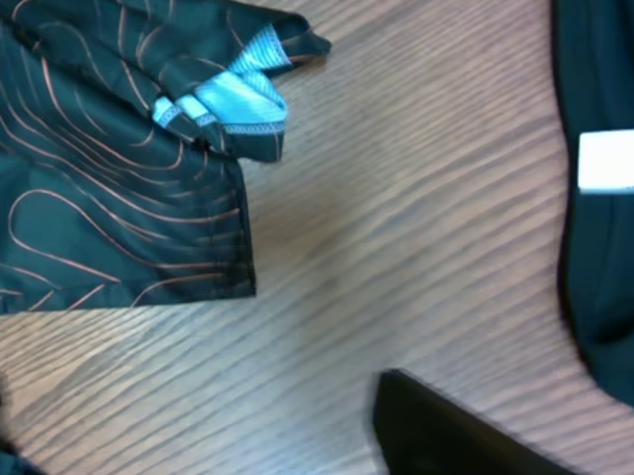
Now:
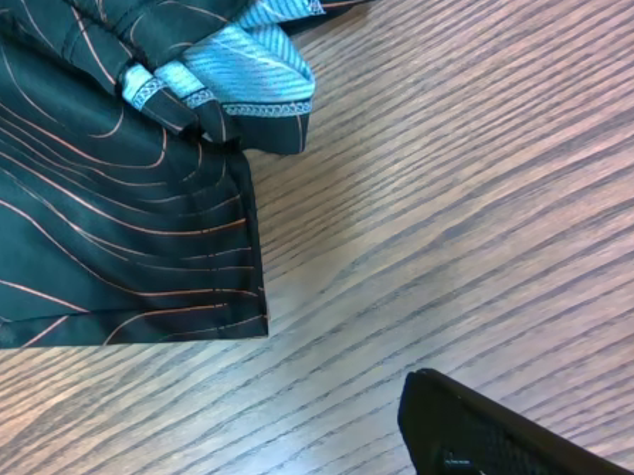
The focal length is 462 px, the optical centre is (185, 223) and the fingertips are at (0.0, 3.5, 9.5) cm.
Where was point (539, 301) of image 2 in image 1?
[460, 272]
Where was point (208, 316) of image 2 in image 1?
[210, 281]
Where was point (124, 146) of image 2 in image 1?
[152, 153]
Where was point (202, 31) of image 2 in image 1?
[207, 75]
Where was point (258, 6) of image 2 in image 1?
[246, 58]
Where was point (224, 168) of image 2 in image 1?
[222, 170]
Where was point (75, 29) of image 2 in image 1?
[123, 73]
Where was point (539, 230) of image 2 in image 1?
[455, 218]
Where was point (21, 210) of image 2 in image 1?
[74, 203]
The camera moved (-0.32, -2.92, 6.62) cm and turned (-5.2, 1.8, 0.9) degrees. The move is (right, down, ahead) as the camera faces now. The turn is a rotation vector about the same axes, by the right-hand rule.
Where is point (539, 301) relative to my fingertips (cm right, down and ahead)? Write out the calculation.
Same point in image 1: (460, 272)
Lens distortion: small
Corrected for the turn = (460, 272) rotated by (5.2, -1.8, -0.9) degrees = (440, 225)
Disparity in x = 440 − 539 = -99 px
Pixels from centre = 440 − 185 = 255 px
Depth = (focal length × move right − pixels from centre × move ahead) / disparity = (462 × (-0.32) − 255 × 6.62) / (-99) = (-147.84 − 1688.1) / (-99) = -1835.94 / (-99) = 18.5 cm
Right of the camera ≈ 14.3 cm
Down from the camera ≈ 3.2 cm
Offset = (right, down, depth) − fingertips = (14.3, 3.2, 18.5) − (0.0, 3.5, 9.5) = (14.3, -0.3, 9.0) cm
If I closed now, would that point be between the fingertips? no
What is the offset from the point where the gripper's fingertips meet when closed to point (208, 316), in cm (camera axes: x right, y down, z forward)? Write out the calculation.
Same point in image 1: (210, 281)
Lens distortion: small
Corrected for the turn = (210, 281) rotated by (5.2, -1.8, -0.9) degrees = (196, 238)
Disparity in y = 238 − 316 = -78 px
Pixels from centre = 238 − 223 = 15 px
Depth = (focal length × move down − pixels from centre × move ahead) / disparity = (462 × (-2.92) − 15 × 6.62) / (-78) = (-1349.04 − 99.3) / (-78) = -1448.34 / (-78) = 18.6 cm
Right of the camera = (x − centre x) × depth / focal length = (208 − 185) × 18.6 / 462 = 0.9 cm
Down from the camera = (y − centre y) × depth / focal length = (316 − 223) × 18.6 / 462 = 3.7 cm
Offset = (right, down, depth) − fingertips = (0.9, 3.7, 18.6) − (0.0, 3.5, 9.5) = (0.9, 0.2, 9.1) cm
If I closed now, would that point be between the fingertips? no
